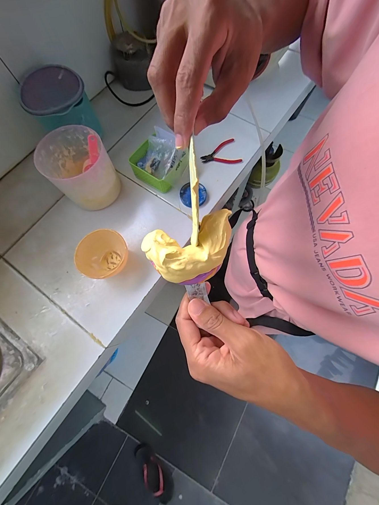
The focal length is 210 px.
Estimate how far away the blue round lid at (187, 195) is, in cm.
62.5
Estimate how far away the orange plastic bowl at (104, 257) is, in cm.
52.6
